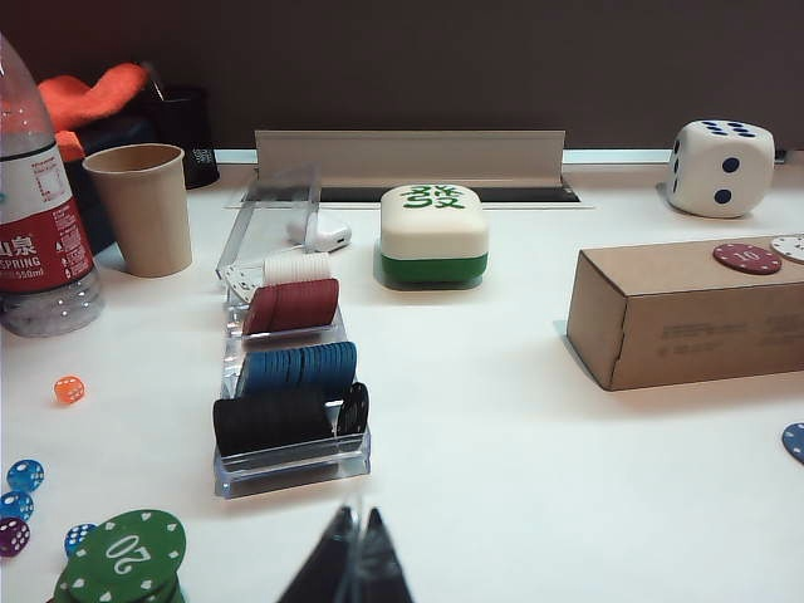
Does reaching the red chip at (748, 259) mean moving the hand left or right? Right
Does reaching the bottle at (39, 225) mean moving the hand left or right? Left
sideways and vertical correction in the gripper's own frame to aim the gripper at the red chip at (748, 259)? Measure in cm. Right by 21.3 centimetres and down by 6.8 centimetres
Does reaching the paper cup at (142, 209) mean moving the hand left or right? Left
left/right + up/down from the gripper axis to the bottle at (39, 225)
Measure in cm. Left by 23.2 centimetres and down by 5.5 centimetres
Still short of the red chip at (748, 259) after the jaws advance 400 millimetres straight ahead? No
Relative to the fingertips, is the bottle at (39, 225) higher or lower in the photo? Higher
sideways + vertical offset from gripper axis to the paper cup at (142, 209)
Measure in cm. Left by 20.3 centimetres and down by 7.2 centimetres
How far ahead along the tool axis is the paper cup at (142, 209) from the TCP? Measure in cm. 35.7 centimetres
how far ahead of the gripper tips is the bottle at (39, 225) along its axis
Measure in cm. 27.8 centimetres
